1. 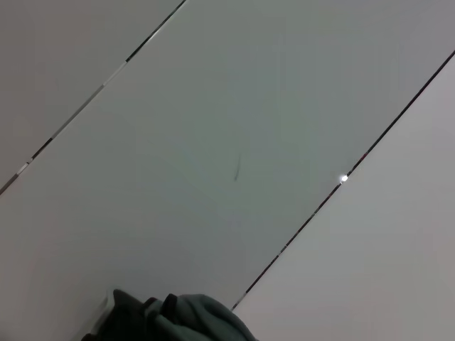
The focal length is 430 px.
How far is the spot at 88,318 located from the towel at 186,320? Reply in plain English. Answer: A string stretched from the spot at 88,318 to the towel at 186,320 would measure 227 millimeters.
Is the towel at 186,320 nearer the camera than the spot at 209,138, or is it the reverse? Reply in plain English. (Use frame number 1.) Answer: Of the spot at 209,138 and the towel at 186,320, the one nearer the lens is the towel at 186,320.
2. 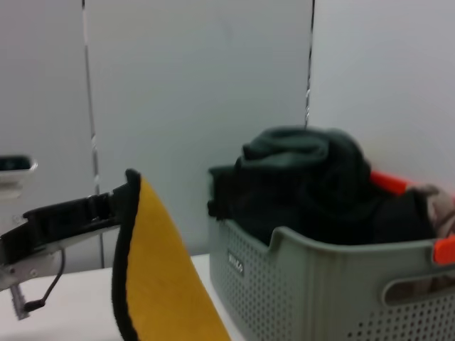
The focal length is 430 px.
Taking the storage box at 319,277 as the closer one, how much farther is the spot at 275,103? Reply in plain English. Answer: The camera's distance to the spot at 275,103 is greater than its distance to the storage box at 319,277 by 421 millimeters.
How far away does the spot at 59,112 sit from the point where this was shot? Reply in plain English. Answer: From the lens, the spot at 59,112 is about 724 millimeters away.
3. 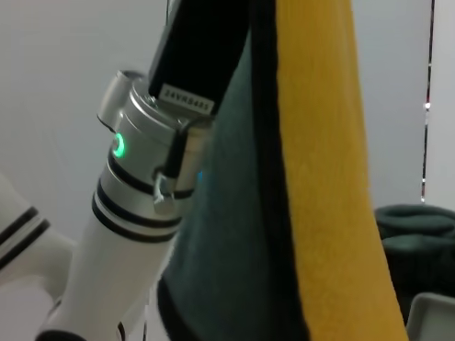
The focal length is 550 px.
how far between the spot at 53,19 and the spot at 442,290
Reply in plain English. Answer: The spot at 53,19 and the spot at 442,290 sit about 588 millimeters from each other.
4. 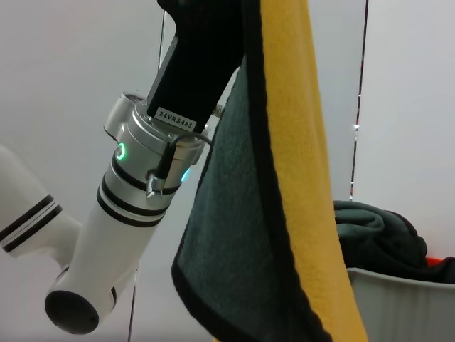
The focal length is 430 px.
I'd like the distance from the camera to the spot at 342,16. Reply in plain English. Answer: From the viewpoint of this photo, the spot at 342,16 is 853 millimeters away.
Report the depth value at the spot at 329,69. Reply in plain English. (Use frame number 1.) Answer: The image puts the spot at 329,69 at a depth of 710 millimeters.
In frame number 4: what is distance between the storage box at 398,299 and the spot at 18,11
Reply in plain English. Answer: As the crow flies, the storage box at 398,299 to the spot at 18,11 is 706 millimeters.
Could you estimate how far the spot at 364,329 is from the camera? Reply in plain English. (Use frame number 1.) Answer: The spot at 364,329 has a depth from the camera of 590 millimeters.
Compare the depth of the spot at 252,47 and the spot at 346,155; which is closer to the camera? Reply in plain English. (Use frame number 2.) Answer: Comparing how far the spot at 252,47 and the spot at 346,155 are from the camera, the nearer is the spot at 346,155.
